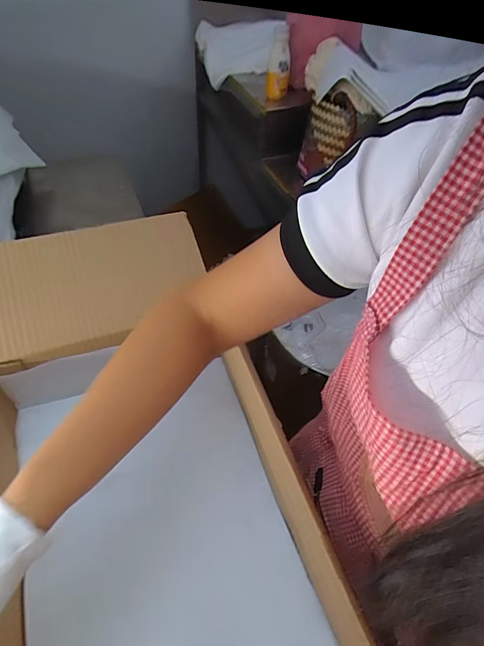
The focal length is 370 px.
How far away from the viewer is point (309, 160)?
103.6cm

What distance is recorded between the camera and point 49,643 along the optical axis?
0.332 meters

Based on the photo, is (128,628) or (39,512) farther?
(128,628)

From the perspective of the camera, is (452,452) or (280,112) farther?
(280,112)

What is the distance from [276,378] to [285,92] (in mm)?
863

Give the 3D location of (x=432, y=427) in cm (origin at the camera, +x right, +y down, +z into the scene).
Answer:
(11.1, 6.1, 21.6)

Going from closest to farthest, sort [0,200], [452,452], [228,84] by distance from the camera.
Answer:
[452,452], [0,200], [228,84]

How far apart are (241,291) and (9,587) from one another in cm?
24.9

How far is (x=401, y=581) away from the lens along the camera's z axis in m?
0.209

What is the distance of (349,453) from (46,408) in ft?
1.245

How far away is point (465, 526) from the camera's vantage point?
19.1 cm

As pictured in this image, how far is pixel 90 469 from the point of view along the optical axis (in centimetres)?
27.3

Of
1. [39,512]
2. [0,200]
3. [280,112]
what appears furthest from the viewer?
[280,112]

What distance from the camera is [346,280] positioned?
0.922 feet

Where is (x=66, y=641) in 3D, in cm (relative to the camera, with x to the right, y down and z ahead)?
(-15.9, 28.9, 33.6)

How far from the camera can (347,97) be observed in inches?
36.03

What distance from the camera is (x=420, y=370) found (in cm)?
22.5

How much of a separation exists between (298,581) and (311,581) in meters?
0.014

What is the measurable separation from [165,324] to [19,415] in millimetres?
292

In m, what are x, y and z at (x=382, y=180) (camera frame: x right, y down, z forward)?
(0.088, -0.089, 0.233)

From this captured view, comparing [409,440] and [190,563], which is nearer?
[409,440]

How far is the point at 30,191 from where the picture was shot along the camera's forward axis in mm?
969

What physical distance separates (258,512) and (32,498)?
0.268 m
